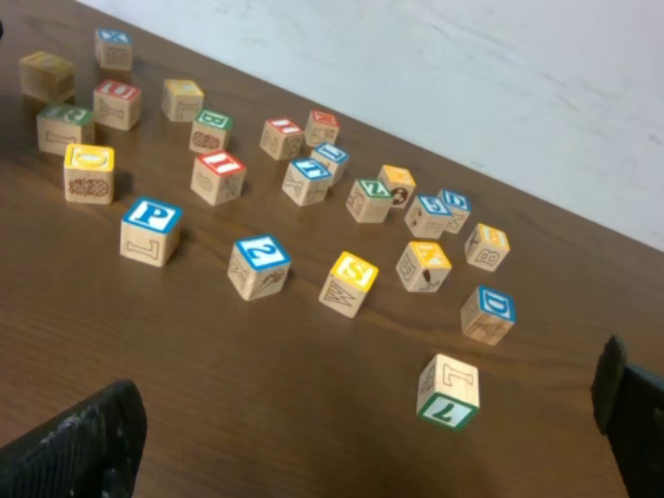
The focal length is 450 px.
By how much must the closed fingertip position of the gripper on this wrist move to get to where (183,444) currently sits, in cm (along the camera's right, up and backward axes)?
(-8.0, -6.4, -13.6)

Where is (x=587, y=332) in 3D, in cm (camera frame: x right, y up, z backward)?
(24.1, -7.9, -40.8)

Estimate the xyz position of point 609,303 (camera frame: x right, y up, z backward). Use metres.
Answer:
(0.295, -0.058, -0.458)

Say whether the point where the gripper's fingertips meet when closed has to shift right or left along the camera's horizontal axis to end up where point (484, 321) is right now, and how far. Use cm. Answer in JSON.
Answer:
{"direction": "right", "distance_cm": 11.2}

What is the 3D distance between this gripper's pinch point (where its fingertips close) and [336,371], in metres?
0.201

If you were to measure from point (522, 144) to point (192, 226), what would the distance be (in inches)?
17.01

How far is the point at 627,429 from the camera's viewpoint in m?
0.081

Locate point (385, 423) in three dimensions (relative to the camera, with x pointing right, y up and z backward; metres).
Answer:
(0.033, -0.107, -0.273)

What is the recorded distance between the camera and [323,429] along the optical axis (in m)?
0.259

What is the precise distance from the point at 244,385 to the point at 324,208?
203 mm

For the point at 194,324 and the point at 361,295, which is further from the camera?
the point at 361,295

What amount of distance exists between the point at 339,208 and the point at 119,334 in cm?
22.9

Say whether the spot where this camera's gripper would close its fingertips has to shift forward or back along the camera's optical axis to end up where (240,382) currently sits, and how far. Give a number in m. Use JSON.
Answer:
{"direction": "forward", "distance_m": 0.170}

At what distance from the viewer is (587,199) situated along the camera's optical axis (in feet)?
1.927

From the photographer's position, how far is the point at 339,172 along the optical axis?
44.5 centimetres

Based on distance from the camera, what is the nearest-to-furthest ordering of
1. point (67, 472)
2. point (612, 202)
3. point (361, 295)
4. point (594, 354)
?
point (67, 472) → point (361, 295) → point (594, 354) → point (612, 202)

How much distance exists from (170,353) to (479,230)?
295 mm

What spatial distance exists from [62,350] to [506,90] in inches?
20.61

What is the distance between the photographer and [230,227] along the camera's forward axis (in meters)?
0.363

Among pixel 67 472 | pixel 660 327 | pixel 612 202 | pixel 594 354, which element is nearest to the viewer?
pixel 67 472

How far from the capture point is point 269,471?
23.3cm

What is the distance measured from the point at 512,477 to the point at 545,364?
0.384 ft

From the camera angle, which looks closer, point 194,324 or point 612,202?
point 194,324

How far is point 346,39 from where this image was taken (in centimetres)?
55.0

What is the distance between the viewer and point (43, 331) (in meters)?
0.253

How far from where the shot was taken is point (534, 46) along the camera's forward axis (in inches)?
19.80
